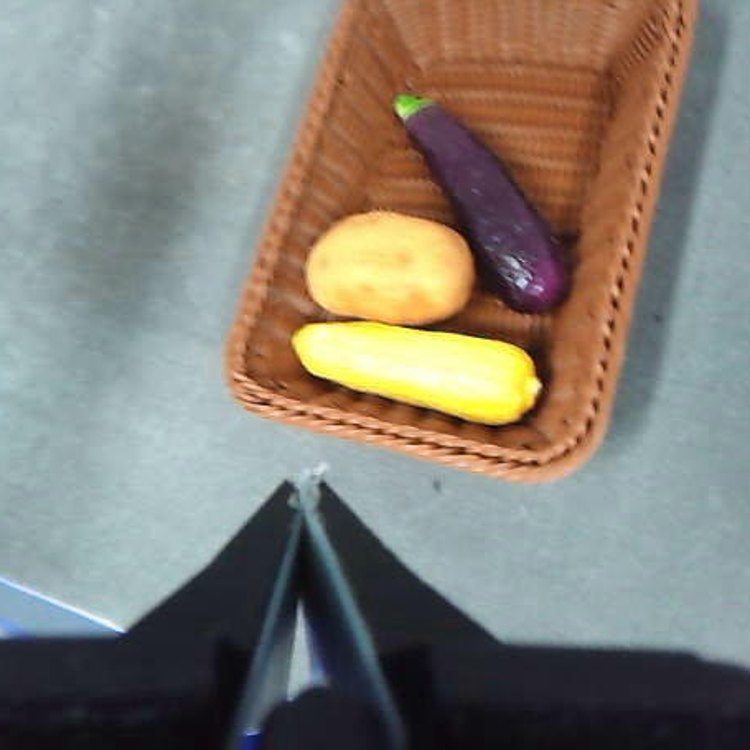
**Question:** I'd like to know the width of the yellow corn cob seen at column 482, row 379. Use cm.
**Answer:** Best guess: 3.7 centimetres.

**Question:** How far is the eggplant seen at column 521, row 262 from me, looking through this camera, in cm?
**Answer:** 37.8 centimetres from the camera.

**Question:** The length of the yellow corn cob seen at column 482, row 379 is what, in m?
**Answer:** Roughly 0.129 metres.

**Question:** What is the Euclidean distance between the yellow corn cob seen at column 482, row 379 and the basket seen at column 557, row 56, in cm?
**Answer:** Looks like 21.7 centimetres.

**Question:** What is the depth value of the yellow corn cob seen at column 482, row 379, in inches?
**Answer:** I'd estimate 14.3 inches.

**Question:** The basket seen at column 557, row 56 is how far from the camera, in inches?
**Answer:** Estimated at 17.6 inches.

